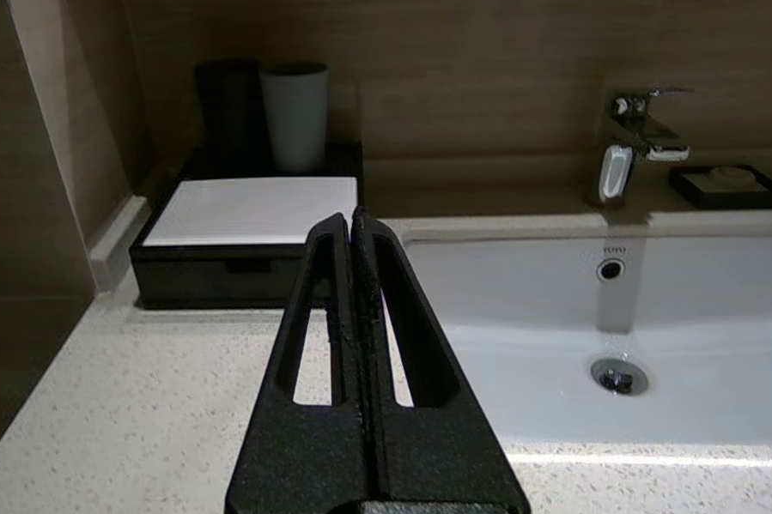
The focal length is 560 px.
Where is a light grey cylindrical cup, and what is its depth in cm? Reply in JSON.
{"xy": [293, 81], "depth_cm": 57.3}
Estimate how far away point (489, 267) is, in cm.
64.7
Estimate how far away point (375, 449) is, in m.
0.08
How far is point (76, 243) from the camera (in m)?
0.53
